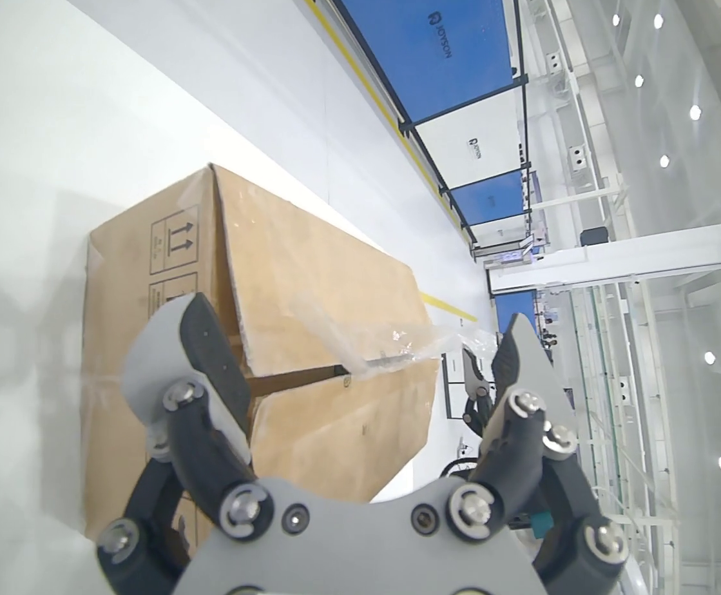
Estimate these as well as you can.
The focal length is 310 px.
The point at <658, 32> further away than the point at <479, 51>? True or false?
Answer: True.
Give me the depth of the point at <96, 9>.
Answer: 0.78m.
Tell me how far it is between the point at <495, 122> and the point at <479, 51>.
Answer: 0.80m.
What's the distance to the point at <324, 122> from the camera position?
Answer: 1.79m.
The point at <495, 122> is how far from the camera?
Answer: 2.85m.
Depth to the point at <409, 158>, please.
Answer: 3.04m.
how far is it the point at <430, 92> to the point at <658, 32>
Answer: 5.00m.
How far does the camera sit from the point at <430, 92>?
Answer: 2.55m.
